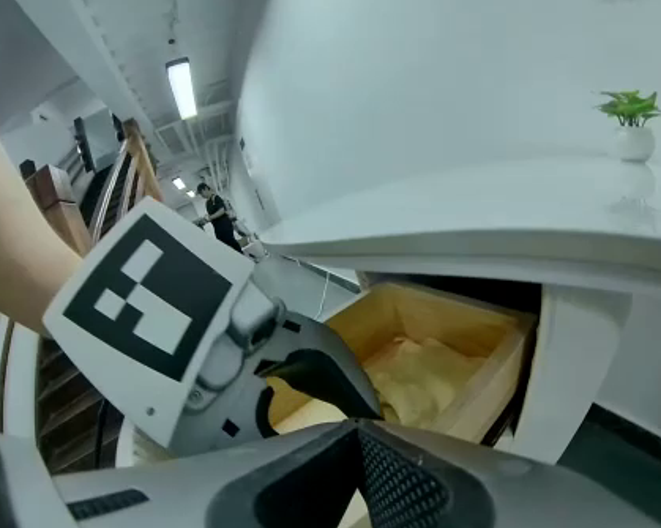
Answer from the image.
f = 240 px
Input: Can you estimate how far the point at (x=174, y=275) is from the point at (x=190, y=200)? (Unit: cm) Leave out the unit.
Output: 596.7
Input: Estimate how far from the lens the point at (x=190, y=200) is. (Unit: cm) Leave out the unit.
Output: 503.4
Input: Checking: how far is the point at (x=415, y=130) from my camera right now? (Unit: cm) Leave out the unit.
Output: 77.8
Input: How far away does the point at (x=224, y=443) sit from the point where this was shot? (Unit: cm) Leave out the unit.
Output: 10.2
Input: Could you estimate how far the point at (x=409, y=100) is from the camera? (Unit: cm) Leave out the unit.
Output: 74.3
